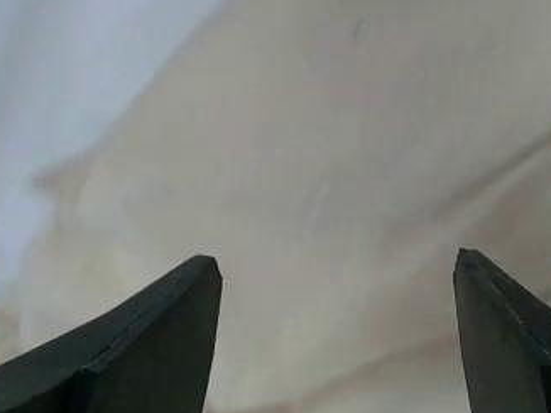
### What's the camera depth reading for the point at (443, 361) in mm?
Close to 294 mm.

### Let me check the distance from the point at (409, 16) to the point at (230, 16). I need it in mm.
About 92 mm apart.

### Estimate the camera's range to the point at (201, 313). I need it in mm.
136 mm, roughly.

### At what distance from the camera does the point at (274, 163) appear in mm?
That's 321 mm.

